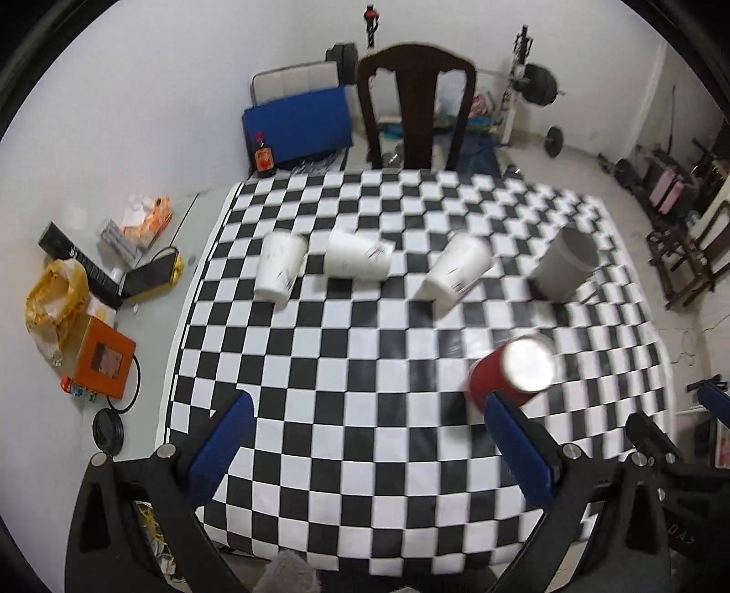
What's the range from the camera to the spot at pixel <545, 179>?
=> 168.7 cm.
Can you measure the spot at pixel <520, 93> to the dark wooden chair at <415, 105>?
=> 137.4 cm.
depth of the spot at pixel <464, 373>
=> 35.3 cm.
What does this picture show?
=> A robot's or gripper's view of a tabletop with several white cups, a grey cup and a red cylindrical container on it, in a room with a chair and weights behind.
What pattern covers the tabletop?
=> Black and white checks
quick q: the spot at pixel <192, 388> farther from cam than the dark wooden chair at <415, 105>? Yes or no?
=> No.
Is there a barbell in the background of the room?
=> Yes, there is a barbell on a stand behind the chair.
